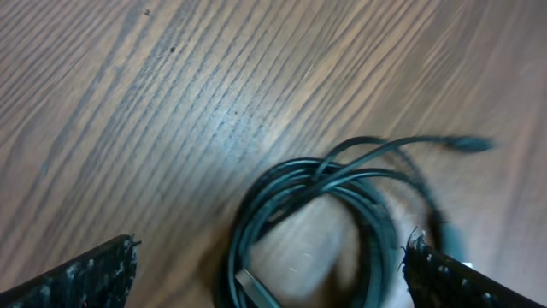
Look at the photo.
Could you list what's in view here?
A coiled dark cable, a wood-grain surface and two black gripper fingers

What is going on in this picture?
A dark cable wound into a loop lies on a brown wood-grain surface, with the black tips of a gripper showing at the bottom corners.

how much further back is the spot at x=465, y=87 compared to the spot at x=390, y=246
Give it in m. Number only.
0.029

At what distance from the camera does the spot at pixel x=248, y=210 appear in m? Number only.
0.172

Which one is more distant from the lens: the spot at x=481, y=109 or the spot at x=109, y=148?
spot at x=481, y=109

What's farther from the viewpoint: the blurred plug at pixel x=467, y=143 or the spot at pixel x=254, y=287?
blurred plug

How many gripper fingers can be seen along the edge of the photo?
Two

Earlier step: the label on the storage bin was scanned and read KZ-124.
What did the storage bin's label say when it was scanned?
The storage bin's label read KZ-124.

